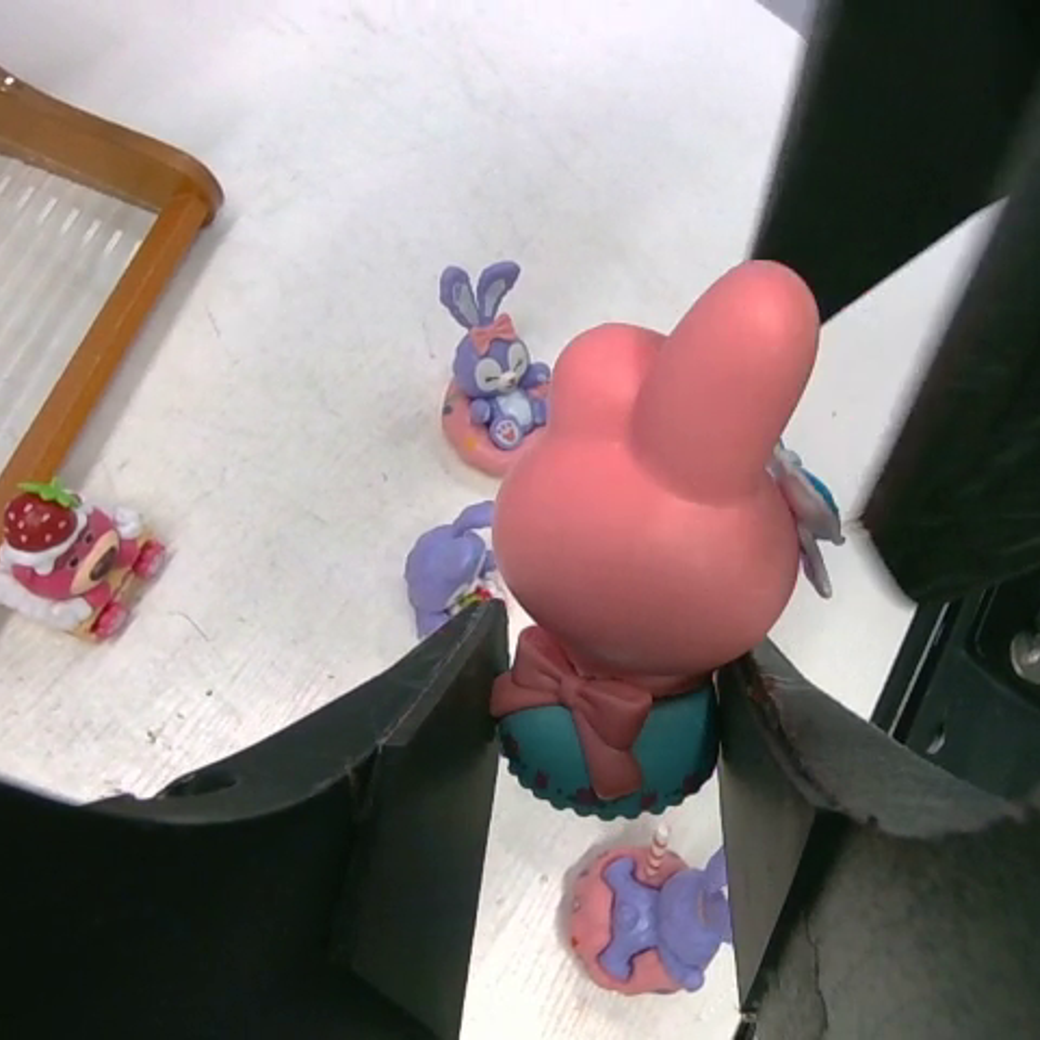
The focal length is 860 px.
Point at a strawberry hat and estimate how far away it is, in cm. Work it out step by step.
Pixel: (40, 521)
Endpoints: (14, 564), (64, 488)
Size in pixels = √((64 − 14)² + (564 − 488)²) = 91 px
True size ≈ 3.0 cm
Depth = focal length × true size ÷ size in pixels = 860 × 3.0 ÷ 91 = 28.4 cm
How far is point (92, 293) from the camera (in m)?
0.381
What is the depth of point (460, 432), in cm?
40.0
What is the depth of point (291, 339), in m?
0.406
